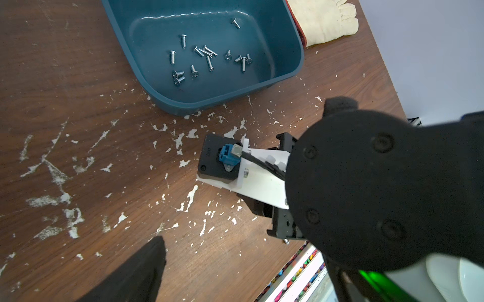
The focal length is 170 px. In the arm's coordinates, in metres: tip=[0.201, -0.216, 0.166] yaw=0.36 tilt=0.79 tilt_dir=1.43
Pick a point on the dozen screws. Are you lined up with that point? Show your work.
Dozen screws: pixel (208, 57)
Going straight down, the gripper lands at: (195, 211)
Offset right in the image: about 0.005 m
Offset up in the image: about 0.216 m
Image right, in the arm's axes = (cos(yaw), sin(yaw)) = (cos(0.36), sin(0.36)) = (0.936, 0.352)
Image up, in the arm's axes = (-sin(yaw), cos(yaw)) = (-0.352, 0.936)
Move = offset right * image right + offset up * image up = 0.005 * (0.936, 0.352) + 0.216 * (-0.352, 0.936) = (-0.071, 0.204) m
Goal = tip + move = (0.201, -0.216) + (-0.071, 0.204) = (0.130, -0.012) m
Length of the move = sqrt((-0.071)^2 + 0.204^2) = 0.216 m
Lined up (within 0.02 m)? 0.216 >= 0.02, so no
